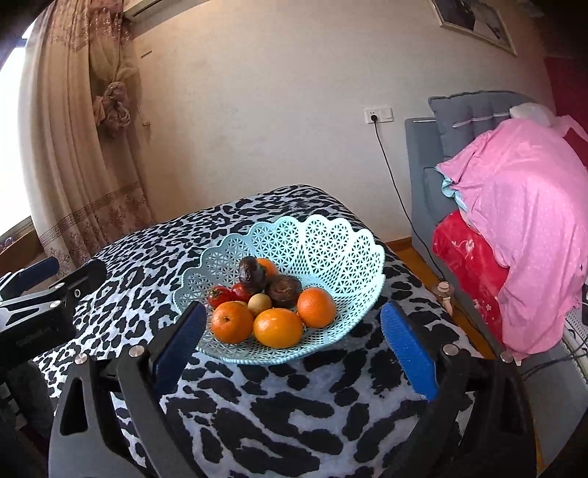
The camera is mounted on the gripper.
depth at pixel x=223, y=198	131 cm
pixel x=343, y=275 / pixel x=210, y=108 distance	126 cm
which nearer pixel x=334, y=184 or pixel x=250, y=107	pixel x=250, y=107
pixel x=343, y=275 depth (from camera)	25 cm
